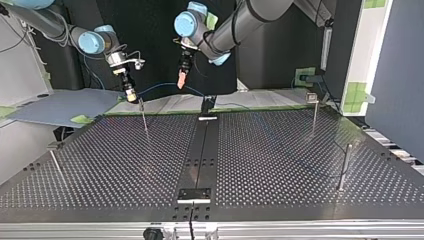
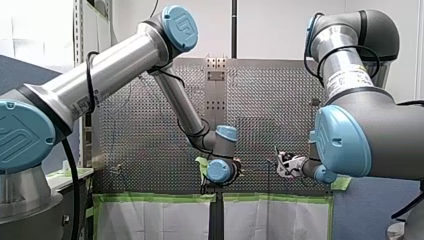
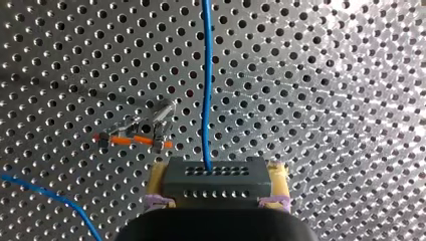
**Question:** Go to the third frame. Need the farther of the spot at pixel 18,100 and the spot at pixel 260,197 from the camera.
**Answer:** The spot at pixel 18,100

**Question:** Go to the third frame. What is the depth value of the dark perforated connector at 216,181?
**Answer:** 10.1 cm

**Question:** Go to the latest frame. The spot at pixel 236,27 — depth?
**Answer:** 30.8 cm

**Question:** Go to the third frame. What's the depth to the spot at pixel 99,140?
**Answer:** 16.3 cm

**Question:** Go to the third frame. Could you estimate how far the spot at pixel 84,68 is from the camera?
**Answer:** 31.4 cm

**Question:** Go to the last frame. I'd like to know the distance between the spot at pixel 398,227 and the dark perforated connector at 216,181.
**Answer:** 33.7 cm

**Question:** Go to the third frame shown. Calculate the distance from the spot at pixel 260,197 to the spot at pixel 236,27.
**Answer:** 24.2 cm

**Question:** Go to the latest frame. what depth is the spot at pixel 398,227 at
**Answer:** 34.6 cm

